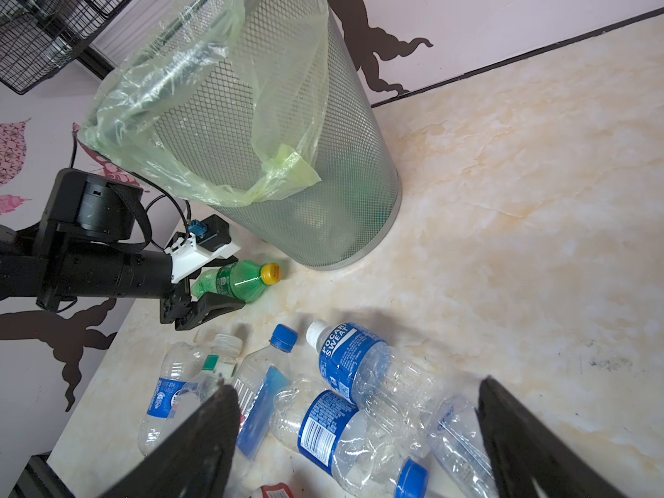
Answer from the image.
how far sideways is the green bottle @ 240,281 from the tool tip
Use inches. left 6.7 inches
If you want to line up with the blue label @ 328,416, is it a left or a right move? left
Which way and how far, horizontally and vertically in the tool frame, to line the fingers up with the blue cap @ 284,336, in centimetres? left 8.7 centimetres, then down 17.2 centimetres
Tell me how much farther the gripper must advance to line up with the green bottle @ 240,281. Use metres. 0.285 metres
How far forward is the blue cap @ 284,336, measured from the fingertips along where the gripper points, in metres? 0.196 metres
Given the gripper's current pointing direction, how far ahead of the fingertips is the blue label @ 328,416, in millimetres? 101 millimetres
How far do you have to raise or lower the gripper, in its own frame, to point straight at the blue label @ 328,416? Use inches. down 6.7 inches
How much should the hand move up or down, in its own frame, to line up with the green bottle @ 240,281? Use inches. down 6.2 inches
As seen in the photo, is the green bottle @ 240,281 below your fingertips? no
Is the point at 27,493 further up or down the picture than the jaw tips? down
